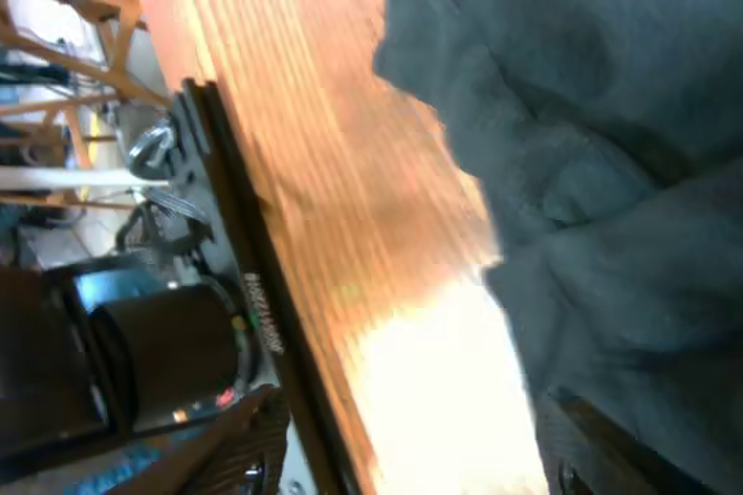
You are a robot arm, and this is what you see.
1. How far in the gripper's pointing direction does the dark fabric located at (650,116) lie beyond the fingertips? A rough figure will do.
6 cm
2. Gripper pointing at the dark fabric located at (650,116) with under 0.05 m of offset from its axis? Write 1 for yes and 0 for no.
0
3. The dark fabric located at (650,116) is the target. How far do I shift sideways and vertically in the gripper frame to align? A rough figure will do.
right: 7 cm and up: 5 cm
